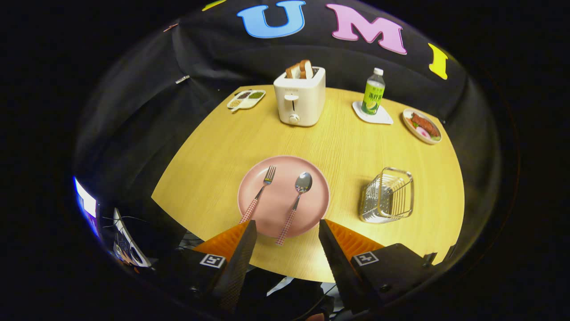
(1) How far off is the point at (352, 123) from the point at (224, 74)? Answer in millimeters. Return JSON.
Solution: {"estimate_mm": 817}
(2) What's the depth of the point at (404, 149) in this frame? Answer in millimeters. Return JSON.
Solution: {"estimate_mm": 349}
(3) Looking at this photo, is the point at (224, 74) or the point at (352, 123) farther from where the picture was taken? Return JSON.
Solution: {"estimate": "point at (224, 74)"}
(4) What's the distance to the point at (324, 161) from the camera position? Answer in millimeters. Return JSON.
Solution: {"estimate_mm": 368}
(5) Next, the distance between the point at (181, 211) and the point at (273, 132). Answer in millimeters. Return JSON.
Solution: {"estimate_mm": 406}
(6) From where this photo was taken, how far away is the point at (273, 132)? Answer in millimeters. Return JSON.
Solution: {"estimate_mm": 456}
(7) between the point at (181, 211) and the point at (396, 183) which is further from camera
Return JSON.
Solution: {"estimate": "point at (181, 211)"}
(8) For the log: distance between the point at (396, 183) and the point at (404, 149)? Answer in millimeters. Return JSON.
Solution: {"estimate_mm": 169}
